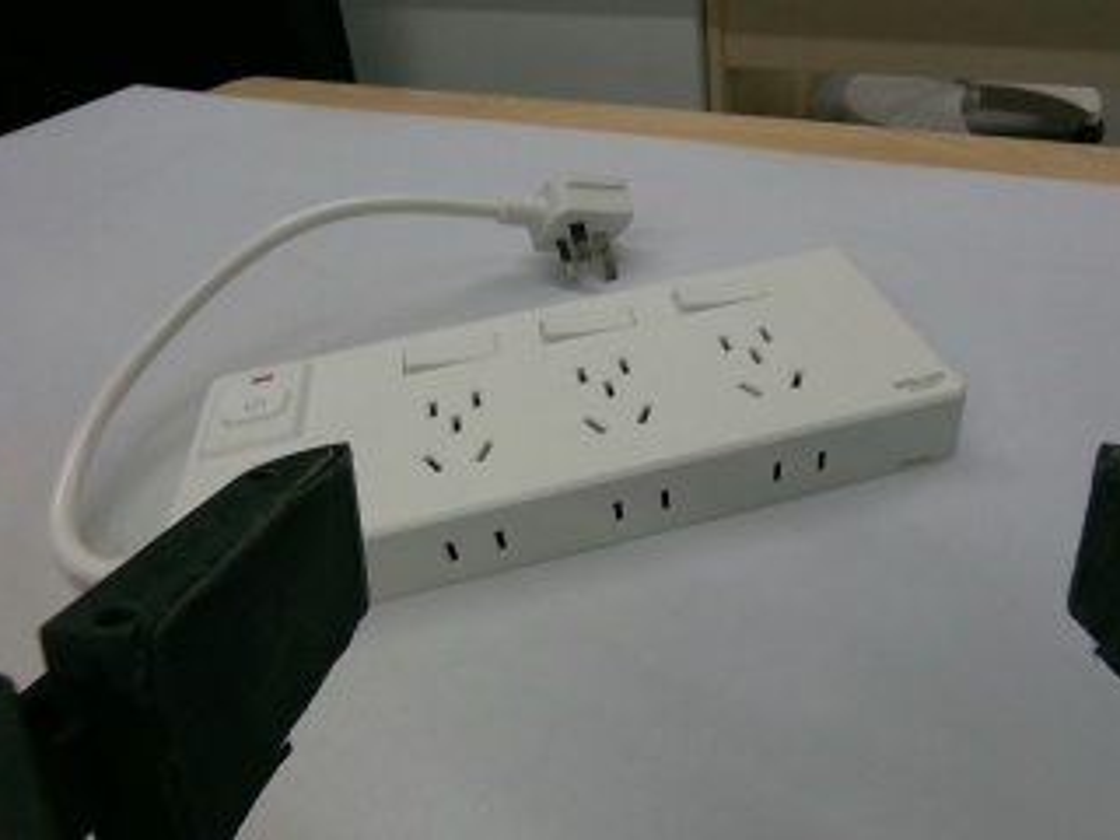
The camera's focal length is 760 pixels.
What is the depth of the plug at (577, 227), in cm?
30.7
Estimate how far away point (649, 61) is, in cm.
149.6
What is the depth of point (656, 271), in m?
0.31
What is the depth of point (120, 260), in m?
0.37
